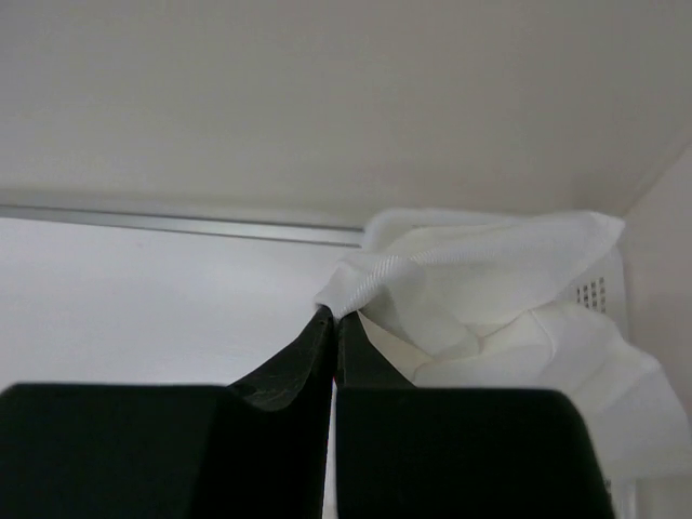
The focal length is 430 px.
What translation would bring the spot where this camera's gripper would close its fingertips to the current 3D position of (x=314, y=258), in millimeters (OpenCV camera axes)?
(-51, -16, 431)

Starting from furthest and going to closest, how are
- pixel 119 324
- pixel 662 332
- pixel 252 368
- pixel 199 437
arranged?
pixel 119 324 → pixel 252 368 → pixel 662 332 → pixel 199 437

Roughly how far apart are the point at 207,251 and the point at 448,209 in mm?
343

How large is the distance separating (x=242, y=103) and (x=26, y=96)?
0.215 m

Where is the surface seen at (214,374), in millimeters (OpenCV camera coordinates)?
(-179, 150, 536)

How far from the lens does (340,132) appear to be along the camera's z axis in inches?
15.13

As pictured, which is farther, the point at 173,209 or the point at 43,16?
the point at 173,209

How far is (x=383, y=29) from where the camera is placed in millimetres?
275

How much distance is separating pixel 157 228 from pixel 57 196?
0.148 m

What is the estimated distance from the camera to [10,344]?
0.593 m

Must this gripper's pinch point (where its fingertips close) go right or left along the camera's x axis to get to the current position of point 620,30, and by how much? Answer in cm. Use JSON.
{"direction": "right", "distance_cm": 16.5}

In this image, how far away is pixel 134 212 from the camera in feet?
2.078

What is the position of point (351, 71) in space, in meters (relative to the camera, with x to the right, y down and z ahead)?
(-0.003, -0.137, 0.313)

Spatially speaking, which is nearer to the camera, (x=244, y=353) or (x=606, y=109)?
(x=606, y=109)

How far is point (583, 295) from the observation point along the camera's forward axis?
1.420 feet

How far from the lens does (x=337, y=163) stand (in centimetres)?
43.3

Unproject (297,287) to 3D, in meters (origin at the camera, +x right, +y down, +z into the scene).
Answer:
(-0.077, 0.041, 0.567)

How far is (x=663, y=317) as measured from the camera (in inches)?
13.60

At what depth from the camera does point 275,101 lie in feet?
1.163

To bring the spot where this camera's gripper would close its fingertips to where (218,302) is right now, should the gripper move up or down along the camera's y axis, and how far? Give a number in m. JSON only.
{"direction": "down", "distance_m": 0.043}

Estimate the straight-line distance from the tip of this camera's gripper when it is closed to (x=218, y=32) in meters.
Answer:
0.245

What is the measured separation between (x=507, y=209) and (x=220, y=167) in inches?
12.81

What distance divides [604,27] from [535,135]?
0.107 meters

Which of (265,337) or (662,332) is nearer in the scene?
(662,332)

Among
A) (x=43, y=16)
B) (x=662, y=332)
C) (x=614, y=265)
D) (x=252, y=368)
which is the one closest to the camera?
(x=43, y=16)

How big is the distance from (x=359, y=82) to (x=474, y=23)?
0.094 m

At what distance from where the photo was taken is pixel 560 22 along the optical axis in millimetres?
253
